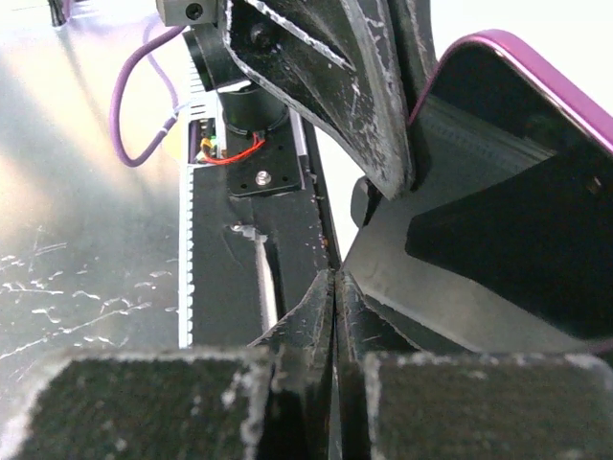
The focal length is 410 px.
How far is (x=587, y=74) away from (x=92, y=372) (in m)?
0.56

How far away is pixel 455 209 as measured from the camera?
0.367 ft

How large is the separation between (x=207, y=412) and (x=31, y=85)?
62.4 centimetres

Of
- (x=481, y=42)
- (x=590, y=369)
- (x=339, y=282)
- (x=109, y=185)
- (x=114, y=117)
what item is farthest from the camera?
(x=109, y=185)

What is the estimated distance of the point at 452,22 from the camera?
20.14 inches

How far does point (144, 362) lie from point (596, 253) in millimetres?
86

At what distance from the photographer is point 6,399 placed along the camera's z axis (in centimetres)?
32.9

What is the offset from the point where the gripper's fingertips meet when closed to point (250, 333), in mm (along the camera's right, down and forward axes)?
(-54, 65, 185)

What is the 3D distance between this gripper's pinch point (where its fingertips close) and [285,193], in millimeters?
260

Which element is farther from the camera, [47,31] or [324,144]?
[47,31]

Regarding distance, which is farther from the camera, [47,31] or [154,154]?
[47,31]

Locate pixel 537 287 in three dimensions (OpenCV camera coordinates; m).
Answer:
(0.059, 0.015, 0.100)

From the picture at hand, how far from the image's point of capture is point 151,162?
442mm

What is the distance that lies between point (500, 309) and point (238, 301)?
10.23 inches

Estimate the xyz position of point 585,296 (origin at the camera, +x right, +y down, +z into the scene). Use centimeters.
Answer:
(6.3, 1.5, 8.8)

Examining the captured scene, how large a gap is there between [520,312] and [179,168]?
38.4cm

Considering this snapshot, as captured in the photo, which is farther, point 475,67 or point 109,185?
point 109,185

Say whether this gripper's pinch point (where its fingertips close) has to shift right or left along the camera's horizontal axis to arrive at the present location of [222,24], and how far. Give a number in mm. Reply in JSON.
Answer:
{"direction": "left", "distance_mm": 38}

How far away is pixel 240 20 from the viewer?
0.446ft

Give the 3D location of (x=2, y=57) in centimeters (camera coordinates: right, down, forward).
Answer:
(-39.4, -22.5, 56.1)

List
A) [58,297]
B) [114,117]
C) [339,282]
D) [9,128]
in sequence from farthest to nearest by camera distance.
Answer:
[9,128], [58,297], [114,117], [339,282]

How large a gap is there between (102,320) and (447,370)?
14.71 inches

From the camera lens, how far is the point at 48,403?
34 mm

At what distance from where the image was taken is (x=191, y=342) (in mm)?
335

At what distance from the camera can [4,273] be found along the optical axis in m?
0.39

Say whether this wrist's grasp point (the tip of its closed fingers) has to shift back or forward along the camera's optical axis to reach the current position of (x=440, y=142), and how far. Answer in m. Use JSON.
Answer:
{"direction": "back", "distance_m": 0.046}

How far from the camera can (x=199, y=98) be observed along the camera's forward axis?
0.48 m
